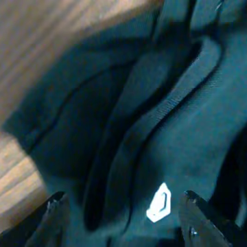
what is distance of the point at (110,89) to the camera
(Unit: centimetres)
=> approximately 12.8 cm
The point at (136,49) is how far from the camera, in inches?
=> approximately 4.9 in
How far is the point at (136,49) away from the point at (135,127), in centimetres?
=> approximately 4.3 cm
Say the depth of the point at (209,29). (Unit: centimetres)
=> approximately 11.7 cm
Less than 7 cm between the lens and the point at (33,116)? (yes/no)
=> no
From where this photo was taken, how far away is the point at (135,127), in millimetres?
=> approximately 124 mm
